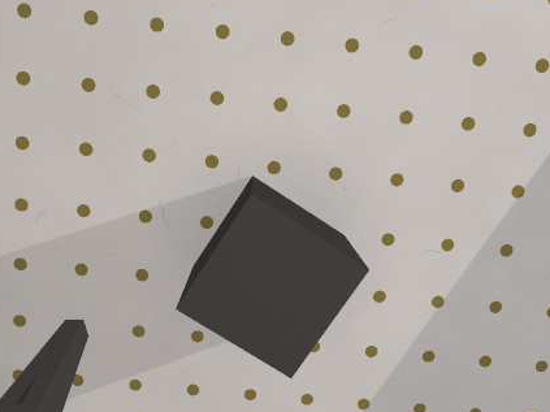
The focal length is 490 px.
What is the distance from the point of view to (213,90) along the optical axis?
0.208 metres

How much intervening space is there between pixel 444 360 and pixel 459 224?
0.220 ft

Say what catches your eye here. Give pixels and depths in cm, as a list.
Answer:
- block [272,278]: 17.2 cm

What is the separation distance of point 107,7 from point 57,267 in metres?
0.117

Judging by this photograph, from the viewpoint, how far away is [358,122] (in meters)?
0.213

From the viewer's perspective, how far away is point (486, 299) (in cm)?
23.1

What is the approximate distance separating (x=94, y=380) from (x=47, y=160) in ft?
0.348

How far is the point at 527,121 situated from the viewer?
21.5 cm

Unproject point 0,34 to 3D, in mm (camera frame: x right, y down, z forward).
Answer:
(-115, -72, 200)

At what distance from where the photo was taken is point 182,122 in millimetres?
210

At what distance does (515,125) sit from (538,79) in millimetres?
21

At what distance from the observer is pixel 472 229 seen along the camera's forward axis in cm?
22.4

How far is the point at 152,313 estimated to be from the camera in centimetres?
22.6

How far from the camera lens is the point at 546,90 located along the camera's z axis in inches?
8.39

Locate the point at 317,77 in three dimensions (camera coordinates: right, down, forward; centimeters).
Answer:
(1.8, -5.5, 20.8)
